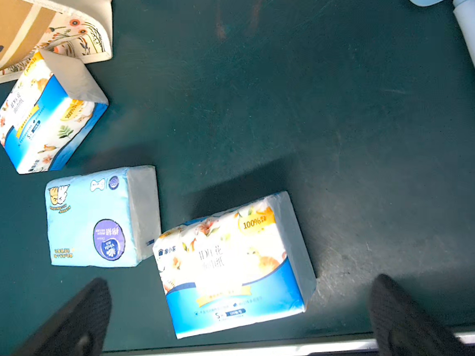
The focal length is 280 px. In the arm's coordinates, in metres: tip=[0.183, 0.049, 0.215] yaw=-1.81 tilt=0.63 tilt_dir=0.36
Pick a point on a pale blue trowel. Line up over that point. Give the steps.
Pale blue trowel: pixel (471, 12)
Where the gripper would land: (311, 200)
Offset right in the image ≈ 0.131 m
Offset up in the image ≈ 0.153 m
Image right, in the arm's axes = (cos(yaw), sin(yaw)) = (cos(-1.81), sin(-1.81)) = (-0.237, -0.972)
Image up, in the arm's axes = (-sin(yaw), cos(yaw)) = (0.972, -0.237)
Move = offset right * image right + offset up * image up = 0.131 * (-0.237, -0.972) + 0.153 * (0.972, -0.237) = (0.118, -0.164) m
New position = tip + move = (0.183, 0.049) + (0.118, -0.164) = (0.301, -0.115) m
Length of the move = sqrt(0.118^2 + (-0.164)^2) = 0.202 m
Lined up already (within 0.02 m)? 0.202 >= 0.02, so no
